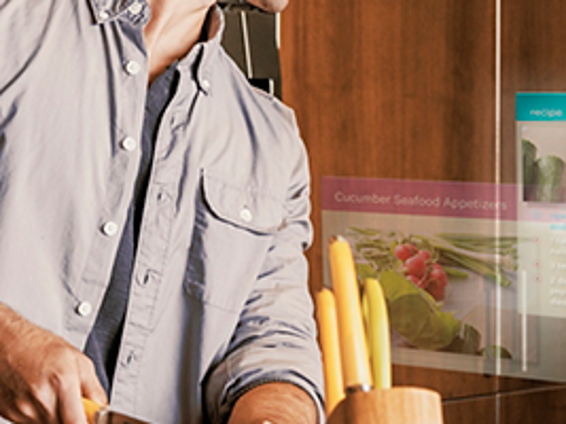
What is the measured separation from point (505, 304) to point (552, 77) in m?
0.52

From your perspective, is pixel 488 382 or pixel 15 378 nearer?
pixel 15 378

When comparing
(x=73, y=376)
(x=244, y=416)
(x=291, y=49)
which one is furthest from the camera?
(x=291, y=49)

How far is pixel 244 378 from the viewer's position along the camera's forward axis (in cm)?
142

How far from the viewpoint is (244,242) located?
1.49 m

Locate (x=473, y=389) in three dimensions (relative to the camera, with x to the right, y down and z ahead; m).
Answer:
(0.41, 0.38, 3.26)

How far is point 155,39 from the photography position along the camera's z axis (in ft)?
4.86

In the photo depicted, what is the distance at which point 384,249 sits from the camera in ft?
10.5

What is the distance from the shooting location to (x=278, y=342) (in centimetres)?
148

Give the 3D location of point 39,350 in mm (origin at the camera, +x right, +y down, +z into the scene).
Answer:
(-174, 99, 1090)

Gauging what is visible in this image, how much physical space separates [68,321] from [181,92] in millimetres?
251

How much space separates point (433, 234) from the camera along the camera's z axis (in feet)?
10.6

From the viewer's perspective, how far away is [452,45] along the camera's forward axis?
10.7 feet

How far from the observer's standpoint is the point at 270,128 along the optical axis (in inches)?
62.2

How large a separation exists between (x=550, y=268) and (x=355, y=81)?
635 millimetres

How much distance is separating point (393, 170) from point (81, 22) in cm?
180

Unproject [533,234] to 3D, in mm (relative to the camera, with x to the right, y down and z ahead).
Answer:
(550, 49, 3339)

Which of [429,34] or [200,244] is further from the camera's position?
[429,34]

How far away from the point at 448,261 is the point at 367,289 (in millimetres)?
2711

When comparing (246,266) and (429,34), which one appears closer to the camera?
(246,266)

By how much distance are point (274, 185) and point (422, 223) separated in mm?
1719

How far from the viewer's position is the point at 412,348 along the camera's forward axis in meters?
3.21

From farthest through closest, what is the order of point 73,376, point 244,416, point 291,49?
point 291,49 > point 244,416 > point 73,376
